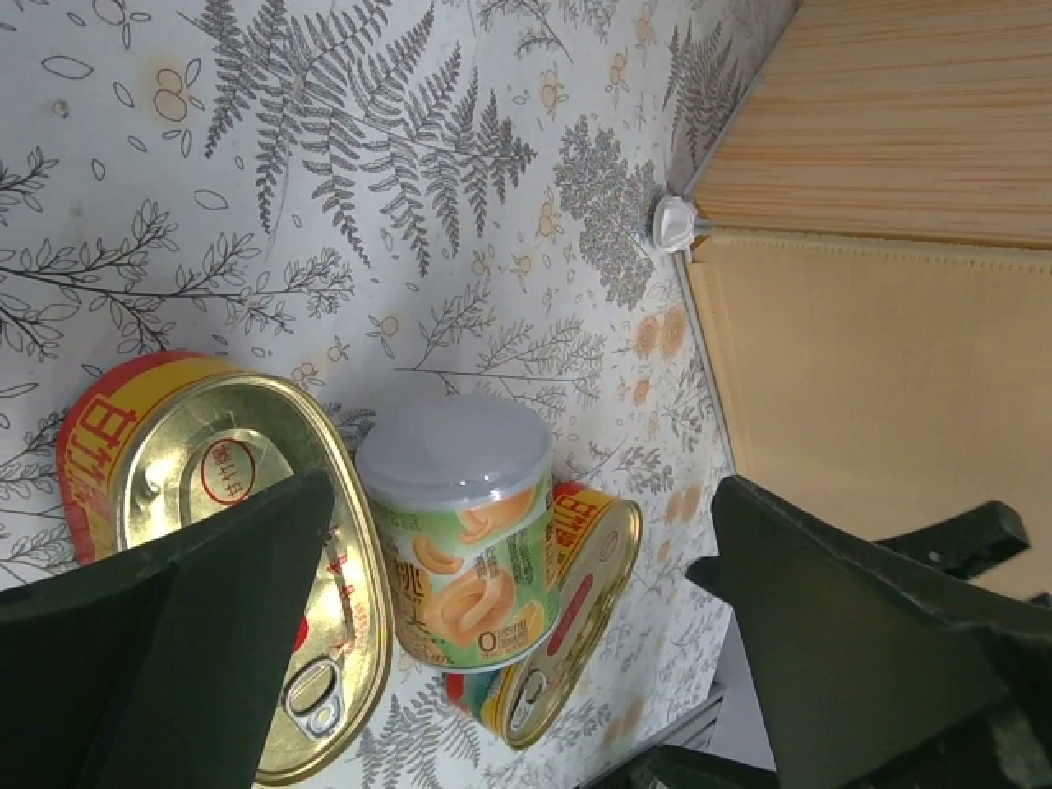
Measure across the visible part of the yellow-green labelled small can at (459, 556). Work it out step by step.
Physical size ≈ 10.8 cm
Edge pixels: (450, 398), (467, 672)
Apparent size = √((467 - 450)² + (672 - 398)²) = 275 px
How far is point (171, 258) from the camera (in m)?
0.19
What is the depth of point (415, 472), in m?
0.22
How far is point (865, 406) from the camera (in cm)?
45.5
